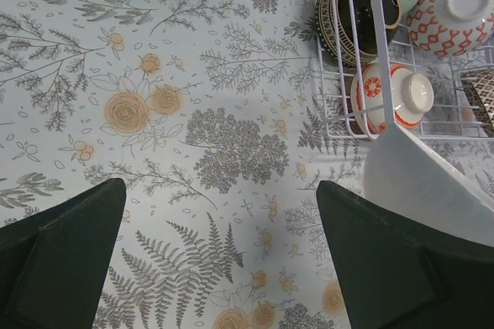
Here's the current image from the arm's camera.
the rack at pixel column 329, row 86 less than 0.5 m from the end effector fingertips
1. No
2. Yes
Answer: 2
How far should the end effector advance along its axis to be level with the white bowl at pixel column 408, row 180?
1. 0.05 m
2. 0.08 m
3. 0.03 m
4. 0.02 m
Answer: 3
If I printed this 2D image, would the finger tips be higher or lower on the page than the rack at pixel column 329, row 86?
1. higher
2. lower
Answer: 2
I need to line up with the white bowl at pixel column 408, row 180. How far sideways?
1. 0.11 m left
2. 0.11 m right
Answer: 2
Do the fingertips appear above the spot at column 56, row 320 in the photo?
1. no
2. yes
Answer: 2
